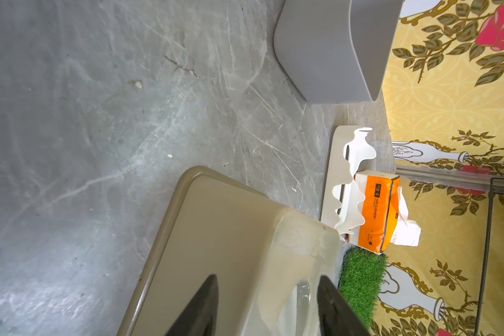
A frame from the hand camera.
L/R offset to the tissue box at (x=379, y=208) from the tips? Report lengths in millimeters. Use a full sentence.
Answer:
To line the gripper up with the tissue box at (x=379, y=208), it needs to move 242 millimeters right.
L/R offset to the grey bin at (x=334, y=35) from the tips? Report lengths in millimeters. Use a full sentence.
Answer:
To line the gripper up with the grey bin at (x=334, y=35), it needs to move 60 millimeters right.
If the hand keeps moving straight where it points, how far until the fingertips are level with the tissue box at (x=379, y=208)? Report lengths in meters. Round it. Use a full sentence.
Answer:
Along the tool axis, the tissue box at (x=379, y=208) sits beyond the tool tip by 0.29 meters.
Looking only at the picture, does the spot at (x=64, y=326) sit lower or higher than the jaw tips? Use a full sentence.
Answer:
In the picture, the spot at (x=64, y=326) appears lower than the jaw tips.
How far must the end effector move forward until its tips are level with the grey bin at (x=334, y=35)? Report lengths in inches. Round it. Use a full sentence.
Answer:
Only counting the approach direction, the grey bin at (x=334, y=35) is forward of the fingertip plane by 6 inches.
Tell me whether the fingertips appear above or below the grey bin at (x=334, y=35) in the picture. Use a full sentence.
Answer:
In the picture, the fingertips are below the grey bin at (x=334, y=35).
